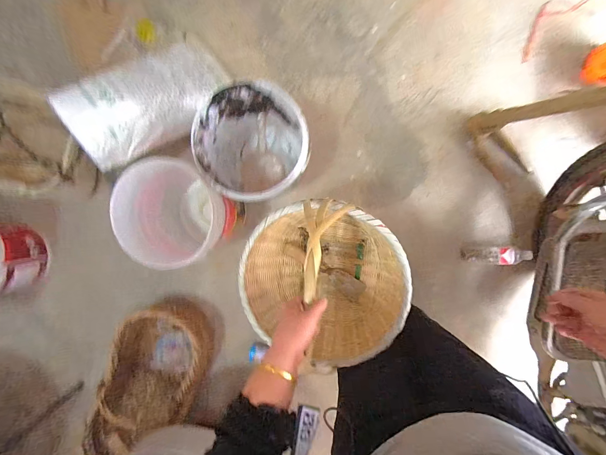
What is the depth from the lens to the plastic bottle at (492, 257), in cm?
100.9
